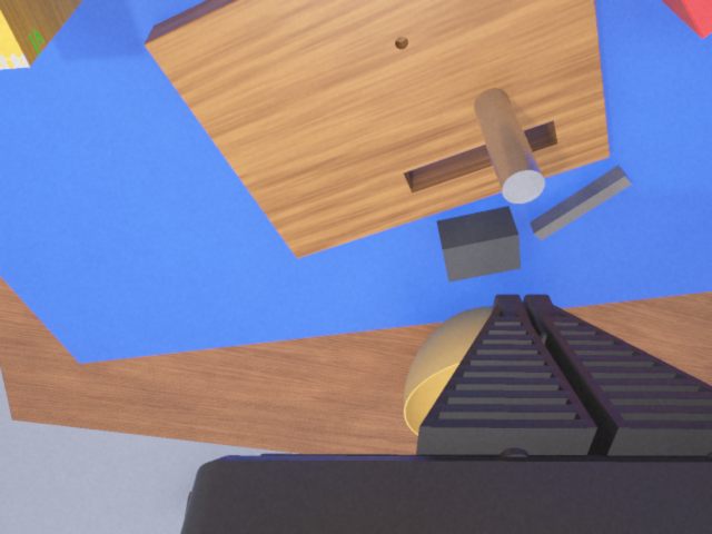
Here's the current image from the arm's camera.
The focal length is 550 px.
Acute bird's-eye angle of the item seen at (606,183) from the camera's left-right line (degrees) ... 46
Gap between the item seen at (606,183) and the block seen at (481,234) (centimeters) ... 1.3
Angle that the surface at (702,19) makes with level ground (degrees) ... 1
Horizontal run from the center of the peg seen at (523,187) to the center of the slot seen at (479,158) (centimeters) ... 3.3
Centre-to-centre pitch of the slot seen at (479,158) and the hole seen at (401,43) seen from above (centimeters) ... 8.0
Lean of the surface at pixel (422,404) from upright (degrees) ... 20
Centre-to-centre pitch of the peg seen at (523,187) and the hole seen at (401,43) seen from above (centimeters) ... 5.7
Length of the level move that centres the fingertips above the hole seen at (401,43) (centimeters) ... 1.6
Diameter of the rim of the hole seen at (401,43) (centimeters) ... 0.6
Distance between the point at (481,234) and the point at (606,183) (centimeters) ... 8.1
